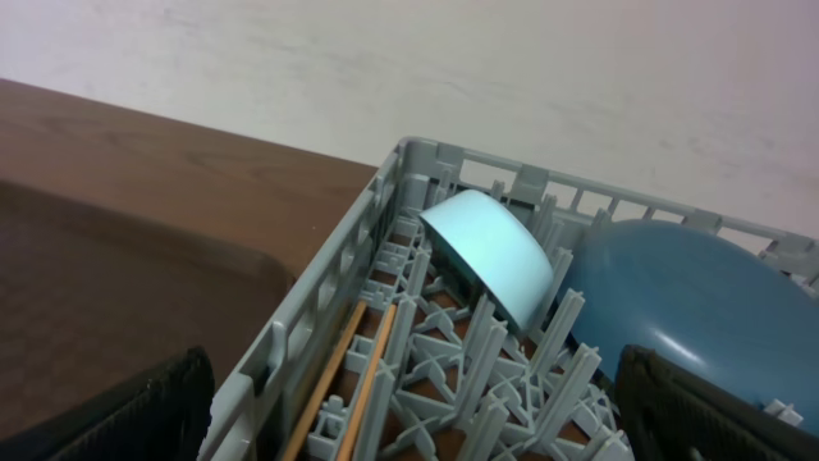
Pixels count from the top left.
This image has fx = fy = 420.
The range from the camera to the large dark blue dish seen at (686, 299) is twenty-nine centimetres.
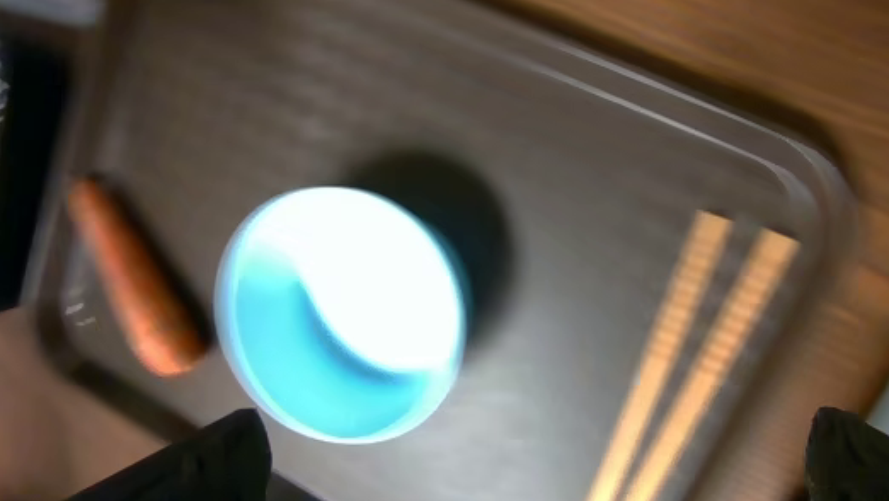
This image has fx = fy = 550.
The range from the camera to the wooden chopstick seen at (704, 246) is twenty-six centimetres.
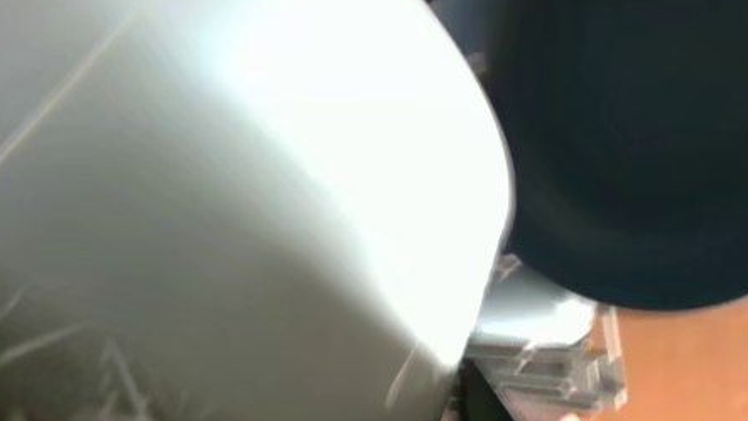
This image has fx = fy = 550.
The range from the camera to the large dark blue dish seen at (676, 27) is twenty-four centimetres.
